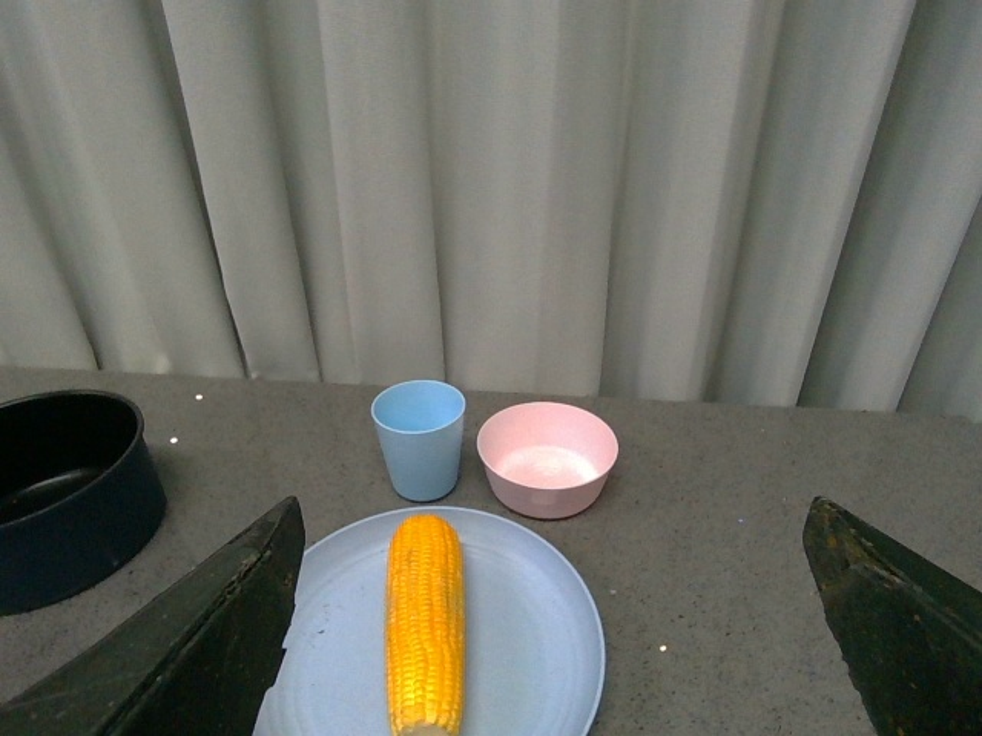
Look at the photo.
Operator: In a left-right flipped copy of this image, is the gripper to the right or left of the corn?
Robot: left
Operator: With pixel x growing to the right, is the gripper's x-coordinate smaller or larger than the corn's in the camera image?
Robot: larger
